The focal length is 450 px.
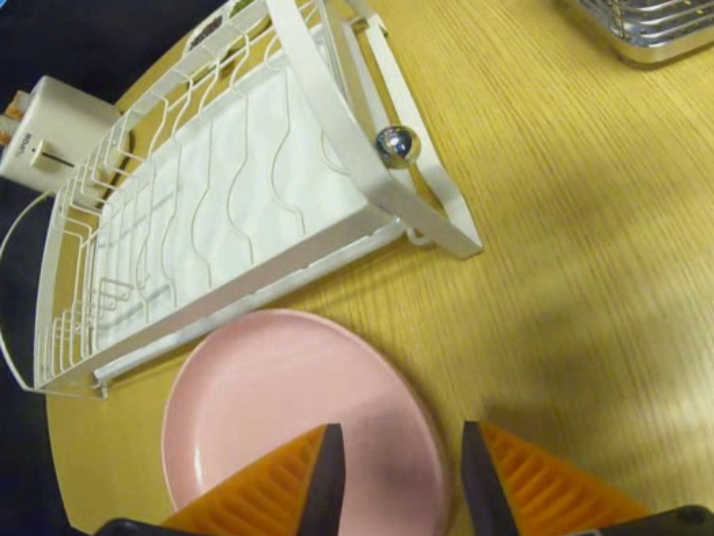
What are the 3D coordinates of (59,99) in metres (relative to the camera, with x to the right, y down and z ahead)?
(-0.378, -0.230, 0.425)

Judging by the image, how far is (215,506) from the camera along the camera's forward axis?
0.304 feet

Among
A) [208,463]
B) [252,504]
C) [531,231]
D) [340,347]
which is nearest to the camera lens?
[252,504]

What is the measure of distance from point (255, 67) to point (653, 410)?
1.377ft

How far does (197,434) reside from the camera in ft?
0.833

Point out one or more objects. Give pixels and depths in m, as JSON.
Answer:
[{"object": "pink plate", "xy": [260, 399], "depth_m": 0.236}, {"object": "dish rack", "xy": [227, 182], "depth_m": 0.331}]

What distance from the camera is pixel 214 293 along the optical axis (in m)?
0.211

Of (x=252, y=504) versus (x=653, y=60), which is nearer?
(x=252, y=504)

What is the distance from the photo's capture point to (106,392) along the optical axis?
0.380m

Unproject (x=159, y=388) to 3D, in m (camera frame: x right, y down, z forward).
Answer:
(-0.162, 0.112, 0.326)

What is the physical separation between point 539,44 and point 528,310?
0.172 meters

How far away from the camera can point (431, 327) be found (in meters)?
0.202

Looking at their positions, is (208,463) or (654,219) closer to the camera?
(654,219)

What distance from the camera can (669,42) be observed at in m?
0.146

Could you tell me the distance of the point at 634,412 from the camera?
5.32 inches

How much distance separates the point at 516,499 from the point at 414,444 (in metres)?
0.087

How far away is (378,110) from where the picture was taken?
0.253m

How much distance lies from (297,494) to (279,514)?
0.037ft
